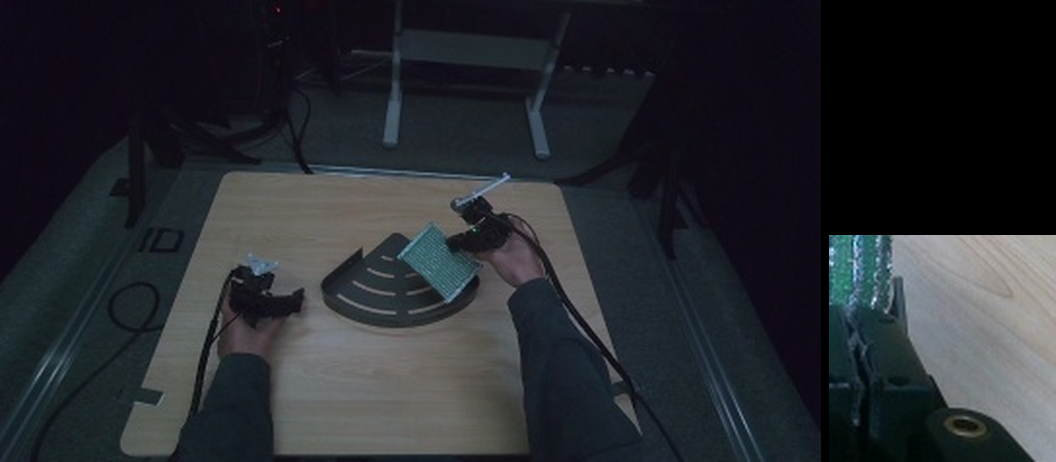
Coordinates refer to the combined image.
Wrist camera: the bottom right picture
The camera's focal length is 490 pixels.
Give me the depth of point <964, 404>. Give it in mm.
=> 215 millimetres.
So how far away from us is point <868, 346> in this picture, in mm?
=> 92 millimetres.
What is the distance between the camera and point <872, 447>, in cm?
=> 7.9 centimetres.
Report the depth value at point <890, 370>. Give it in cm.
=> 8.2 centimetres.
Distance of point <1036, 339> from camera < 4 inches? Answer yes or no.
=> No.
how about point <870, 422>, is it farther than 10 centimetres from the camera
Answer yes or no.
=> No.
